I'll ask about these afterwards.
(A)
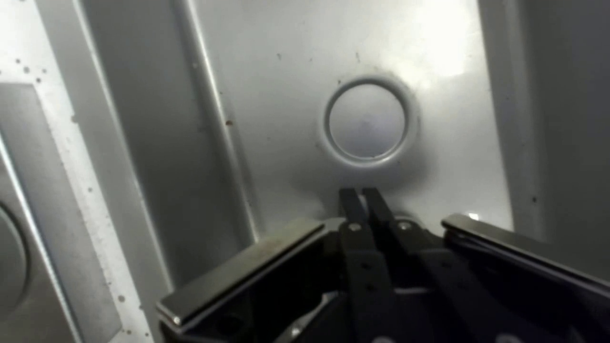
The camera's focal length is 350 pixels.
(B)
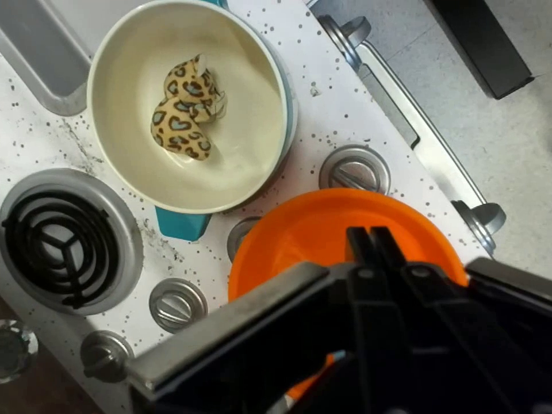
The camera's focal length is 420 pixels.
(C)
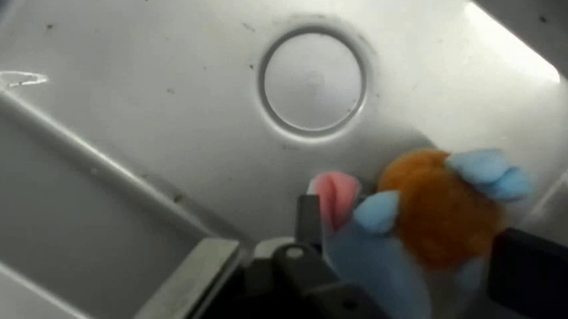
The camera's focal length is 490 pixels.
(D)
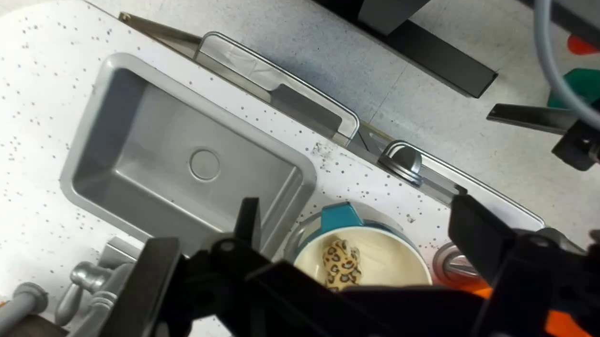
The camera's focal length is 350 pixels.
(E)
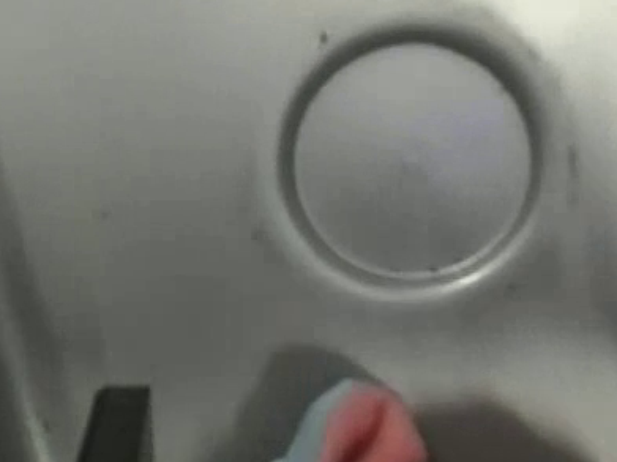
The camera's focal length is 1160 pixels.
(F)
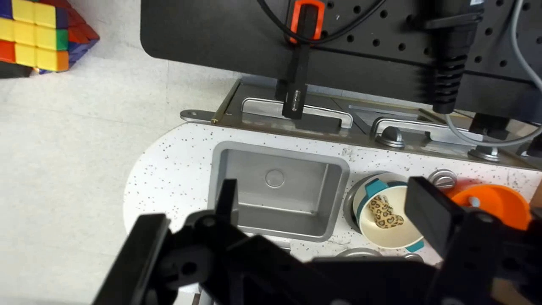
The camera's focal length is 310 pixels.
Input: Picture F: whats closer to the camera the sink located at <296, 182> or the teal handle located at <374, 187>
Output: The teal handle, I think.
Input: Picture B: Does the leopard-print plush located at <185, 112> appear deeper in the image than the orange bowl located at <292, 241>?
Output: no
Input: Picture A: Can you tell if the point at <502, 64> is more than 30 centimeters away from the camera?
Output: no
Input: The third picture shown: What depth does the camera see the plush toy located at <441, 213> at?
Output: The camera is 15.2 centimeters from the plush toy located at <441, 213>.
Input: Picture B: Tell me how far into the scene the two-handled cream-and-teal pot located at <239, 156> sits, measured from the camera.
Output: Estimated at 31.1 centimeters.
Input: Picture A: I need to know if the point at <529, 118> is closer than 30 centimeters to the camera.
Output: yes
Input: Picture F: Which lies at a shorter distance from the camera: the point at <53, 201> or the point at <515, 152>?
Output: The point at <515, 152> is nearer the lens.
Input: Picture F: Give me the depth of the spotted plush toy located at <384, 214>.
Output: The spotted plush toy located at <384, 214> sits about 57.6 centimeters away.
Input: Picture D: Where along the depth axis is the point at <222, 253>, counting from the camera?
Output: Maybe 10.9 centimeters.
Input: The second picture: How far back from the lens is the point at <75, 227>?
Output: It's roughly 37.7 centimeters from the lens.
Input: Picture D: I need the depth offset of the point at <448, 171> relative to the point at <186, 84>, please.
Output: Just about 12.6 centimeters.
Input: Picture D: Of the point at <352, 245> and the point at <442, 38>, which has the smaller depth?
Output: The point at <352, 245> is closer to the camera.
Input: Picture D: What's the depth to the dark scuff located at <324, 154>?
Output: Looks like 37.4 centimeters.
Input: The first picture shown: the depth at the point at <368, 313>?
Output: Somewhere near 7.7 centimeters.
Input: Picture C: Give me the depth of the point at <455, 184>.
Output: Looks like 15.2 centimeters.
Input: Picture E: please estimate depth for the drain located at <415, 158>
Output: It's roughly 18.5 centimeters from the lens.
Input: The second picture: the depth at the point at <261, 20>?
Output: Its depth is about 31.2 centimeters.
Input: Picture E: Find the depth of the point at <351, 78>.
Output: The depth is 18.4 centimeters.
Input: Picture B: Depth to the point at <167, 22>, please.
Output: The depth is 26.1 centimeters.
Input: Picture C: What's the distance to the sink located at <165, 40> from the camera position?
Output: It's roughly 18.8 centimeters from the lens.
